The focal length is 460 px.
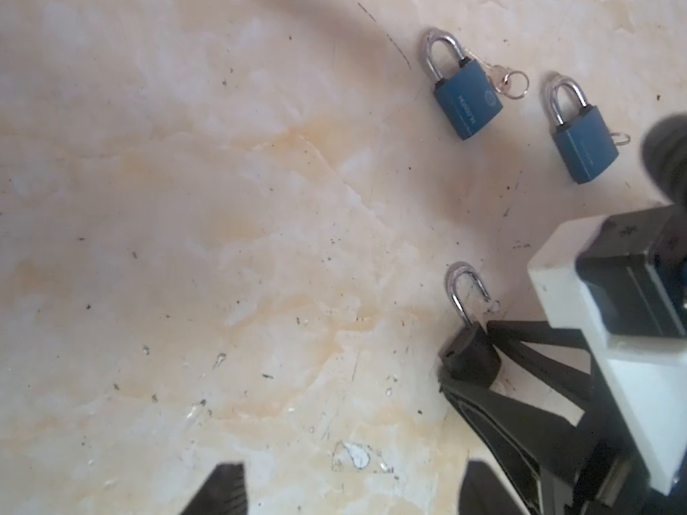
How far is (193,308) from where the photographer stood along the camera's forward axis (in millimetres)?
211

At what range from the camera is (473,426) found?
0.825 ft

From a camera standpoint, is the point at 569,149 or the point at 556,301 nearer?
the point at 556,301

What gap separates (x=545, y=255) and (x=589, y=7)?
0.295m

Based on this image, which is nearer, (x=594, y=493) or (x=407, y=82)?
(x=594, y=493)

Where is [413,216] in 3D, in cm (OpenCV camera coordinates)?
(4.1, -2.3, 26.8)

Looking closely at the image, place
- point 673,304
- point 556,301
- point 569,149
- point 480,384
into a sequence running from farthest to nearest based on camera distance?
point 569,149 > point 480,384 > point 556,301 > point 673,304

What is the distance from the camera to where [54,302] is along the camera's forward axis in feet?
0.617

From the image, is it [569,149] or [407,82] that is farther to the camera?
[569,149]

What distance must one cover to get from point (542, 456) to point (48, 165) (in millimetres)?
230

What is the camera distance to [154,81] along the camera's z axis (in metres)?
0.211

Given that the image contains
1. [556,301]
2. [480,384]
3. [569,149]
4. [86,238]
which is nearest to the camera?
[556,301]

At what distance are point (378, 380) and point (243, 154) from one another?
128mm

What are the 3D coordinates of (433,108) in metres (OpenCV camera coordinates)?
(0.056, -0.086, 0.282)

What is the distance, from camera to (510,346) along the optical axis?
0.263 m

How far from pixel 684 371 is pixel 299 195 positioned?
0.173 metres

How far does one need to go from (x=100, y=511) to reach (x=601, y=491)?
0.192m

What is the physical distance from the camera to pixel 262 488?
0.716ft

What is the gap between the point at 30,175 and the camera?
0.615 feet

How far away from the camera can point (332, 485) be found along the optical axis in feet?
0.765

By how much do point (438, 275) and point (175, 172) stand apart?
0.153m

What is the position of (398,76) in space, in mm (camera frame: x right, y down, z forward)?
(34, -101, 272)

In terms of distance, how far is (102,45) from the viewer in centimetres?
20.2
